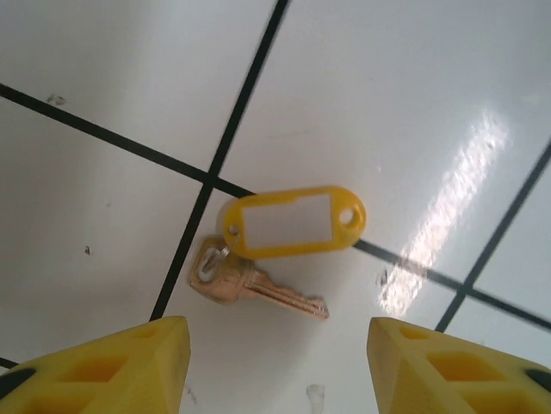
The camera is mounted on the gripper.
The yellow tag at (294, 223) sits 4.7 inches from the camera.
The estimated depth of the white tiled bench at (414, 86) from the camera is 4.3 inches.
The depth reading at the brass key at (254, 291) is 4.9 inches.
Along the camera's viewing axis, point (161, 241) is 4.7 inches out.
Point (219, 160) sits 4.5 inches from the camera.
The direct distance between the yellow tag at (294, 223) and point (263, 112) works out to 1.5 inches.
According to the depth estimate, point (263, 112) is 4.3 inches from the camera.
